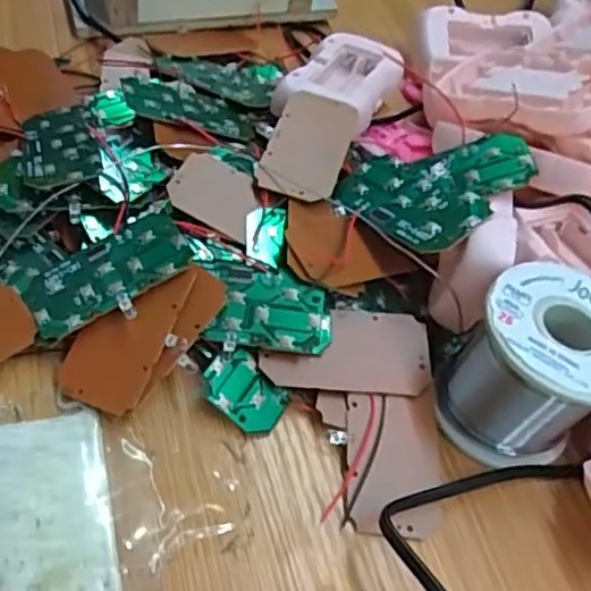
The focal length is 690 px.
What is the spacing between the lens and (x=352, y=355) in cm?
31.1

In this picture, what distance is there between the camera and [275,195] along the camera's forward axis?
338 mm

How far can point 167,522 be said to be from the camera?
0.26m

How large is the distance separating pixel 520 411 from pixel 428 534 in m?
0.06

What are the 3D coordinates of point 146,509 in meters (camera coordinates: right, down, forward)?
(-0.059, 0.084, 0.260)

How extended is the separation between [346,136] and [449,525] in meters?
0.19

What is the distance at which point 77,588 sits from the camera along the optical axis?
233 mm

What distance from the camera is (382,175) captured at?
34.9 centimetres

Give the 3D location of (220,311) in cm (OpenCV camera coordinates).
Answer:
(-3.5, 0.7, 29.9)

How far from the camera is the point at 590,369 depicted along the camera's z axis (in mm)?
274

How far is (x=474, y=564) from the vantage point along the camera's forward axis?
0.28 meters

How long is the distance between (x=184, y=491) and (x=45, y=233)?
143 mm

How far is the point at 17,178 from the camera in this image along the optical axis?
1.059 ft

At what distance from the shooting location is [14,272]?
1.002ft

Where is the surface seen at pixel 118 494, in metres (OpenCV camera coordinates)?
(-0.070, 0.078, 0.259)
